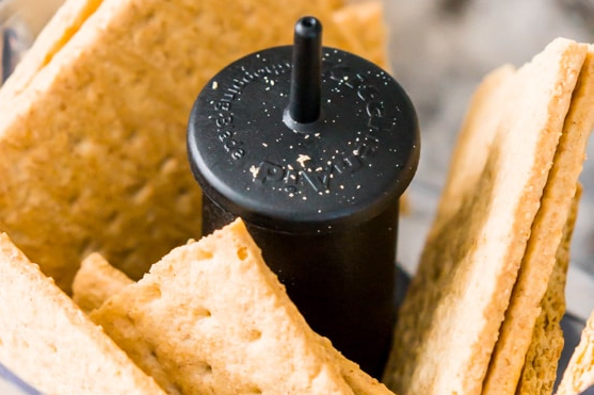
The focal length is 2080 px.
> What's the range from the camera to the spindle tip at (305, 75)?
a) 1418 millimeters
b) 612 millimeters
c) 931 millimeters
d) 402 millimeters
d
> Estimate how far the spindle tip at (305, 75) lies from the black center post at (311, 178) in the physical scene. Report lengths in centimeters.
2.2 centimeters.
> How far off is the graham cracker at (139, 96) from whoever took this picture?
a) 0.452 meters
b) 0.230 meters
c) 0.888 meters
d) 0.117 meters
a
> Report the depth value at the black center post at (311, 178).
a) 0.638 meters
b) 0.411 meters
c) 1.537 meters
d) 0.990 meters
b
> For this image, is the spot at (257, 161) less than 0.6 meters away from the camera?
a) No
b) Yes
b
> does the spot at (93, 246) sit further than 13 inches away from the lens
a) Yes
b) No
a
